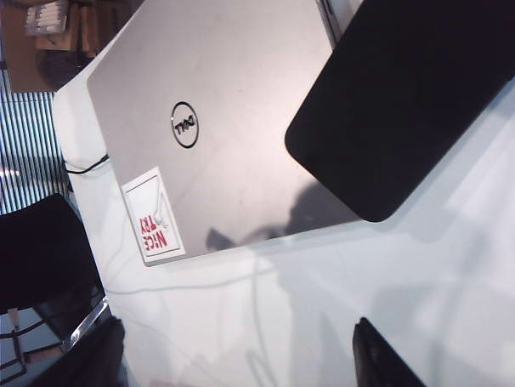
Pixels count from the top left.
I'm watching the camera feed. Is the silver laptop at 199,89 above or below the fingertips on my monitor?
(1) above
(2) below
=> (1) above
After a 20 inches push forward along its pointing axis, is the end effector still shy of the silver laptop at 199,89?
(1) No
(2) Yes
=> (1) No
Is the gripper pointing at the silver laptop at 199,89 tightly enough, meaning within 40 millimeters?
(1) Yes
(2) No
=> (2) No
